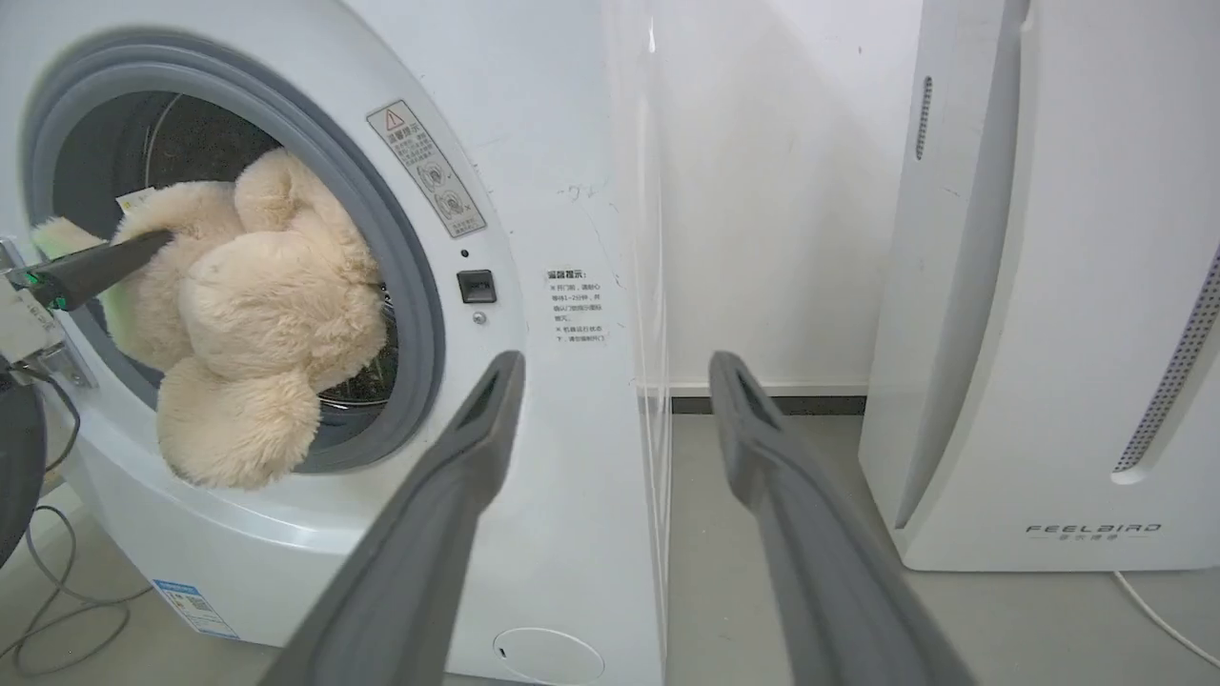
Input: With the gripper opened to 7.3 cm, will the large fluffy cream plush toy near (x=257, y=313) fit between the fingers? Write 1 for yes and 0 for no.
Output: 0
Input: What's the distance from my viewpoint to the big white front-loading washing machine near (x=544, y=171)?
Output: 24.2 cm
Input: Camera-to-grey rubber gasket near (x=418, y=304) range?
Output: 31.1 cm
